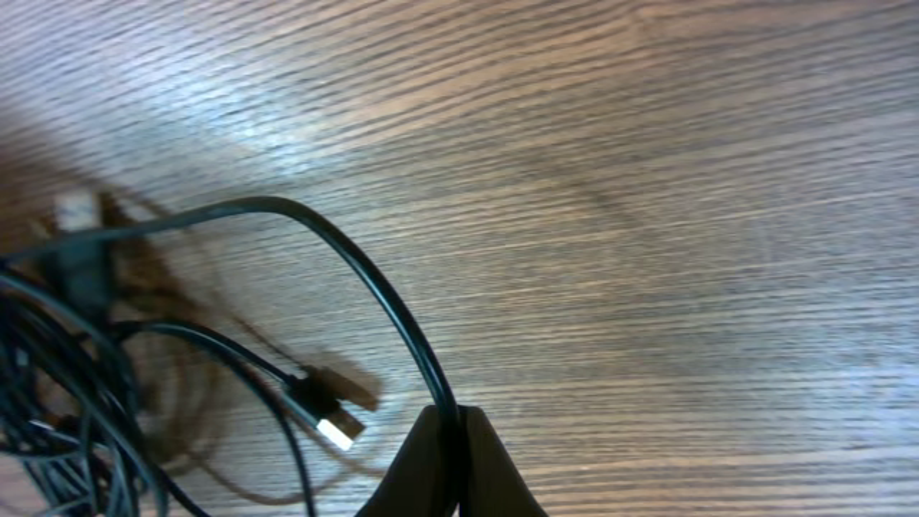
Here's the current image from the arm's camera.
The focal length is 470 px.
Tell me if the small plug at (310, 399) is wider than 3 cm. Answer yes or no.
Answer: No.
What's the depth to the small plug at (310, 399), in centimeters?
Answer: ~16.6 cm.
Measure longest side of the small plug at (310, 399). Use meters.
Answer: ~0.031 m.
